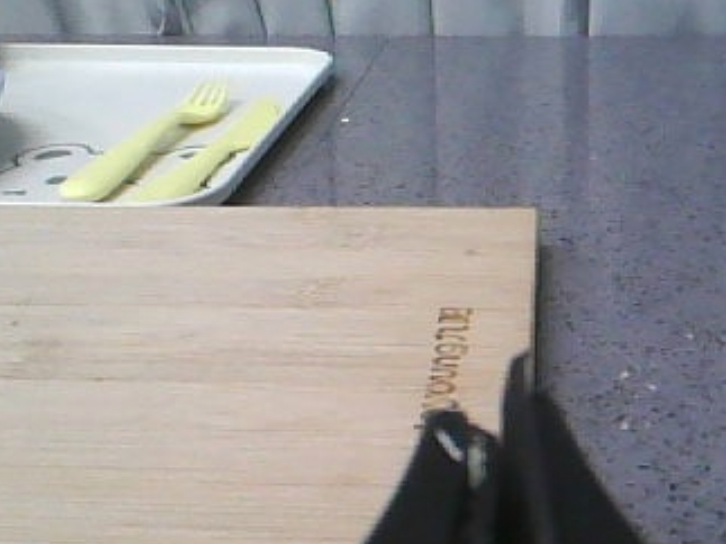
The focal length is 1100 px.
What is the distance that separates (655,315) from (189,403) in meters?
0.156

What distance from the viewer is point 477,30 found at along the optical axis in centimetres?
76.5

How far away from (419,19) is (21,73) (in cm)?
26.4

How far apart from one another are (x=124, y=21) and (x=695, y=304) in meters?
0.554

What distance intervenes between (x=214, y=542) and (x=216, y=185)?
0.232 meters

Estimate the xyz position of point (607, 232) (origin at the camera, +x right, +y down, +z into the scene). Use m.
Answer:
(0.097, -0.015, 0.433)

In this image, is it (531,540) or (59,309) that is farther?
(59,309)

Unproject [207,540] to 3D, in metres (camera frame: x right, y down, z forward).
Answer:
(-0.033, 0.058, 0.253)

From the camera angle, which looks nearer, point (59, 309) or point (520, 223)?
point (59, 309)

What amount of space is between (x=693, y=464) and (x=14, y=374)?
0.618 feet

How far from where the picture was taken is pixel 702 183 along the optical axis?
47.8 centimetres

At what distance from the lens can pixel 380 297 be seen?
1.157ft

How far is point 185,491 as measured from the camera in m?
0.270

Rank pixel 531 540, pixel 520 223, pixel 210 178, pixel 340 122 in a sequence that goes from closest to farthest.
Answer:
pixel 531 540 → pixel 520 223 → pixel 210 178 → pixel 340 122

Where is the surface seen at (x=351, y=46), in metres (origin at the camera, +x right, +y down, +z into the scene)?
(-0.008, -0.155, 0.755)

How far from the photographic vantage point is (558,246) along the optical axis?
16.70 inches

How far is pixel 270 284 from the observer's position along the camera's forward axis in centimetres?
36.8

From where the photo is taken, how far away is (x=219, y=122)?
584 millimetres

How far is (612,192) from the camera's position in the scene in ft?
1.559

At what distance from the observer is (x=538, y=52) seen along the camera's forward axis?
28.04 inches

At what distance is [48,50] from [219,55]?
0.359ft

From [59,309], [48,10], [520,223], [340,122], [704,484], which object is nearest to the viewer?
[704,484]

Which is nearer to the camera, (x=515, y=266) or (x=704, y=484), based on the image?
(x=704, y=484)
